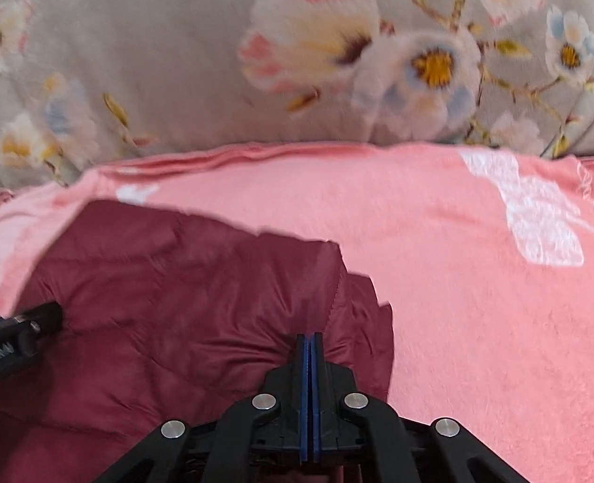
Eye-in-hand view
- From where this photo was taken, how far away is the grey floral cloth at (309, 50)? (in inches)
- About 12.0 in.
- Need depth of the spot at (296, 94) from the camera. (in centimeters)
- About 35.5 cm.
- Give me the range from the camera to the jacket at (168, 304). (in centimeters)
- About 14.1 cm.
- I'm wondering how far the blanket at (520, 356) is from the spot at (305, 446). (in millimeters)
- About 186 mm.
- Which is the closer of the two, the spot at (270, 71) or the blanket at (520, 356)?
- The blanket at (520, 356).
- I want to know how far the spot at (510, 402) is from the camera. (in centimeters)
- About 12.8 cm.
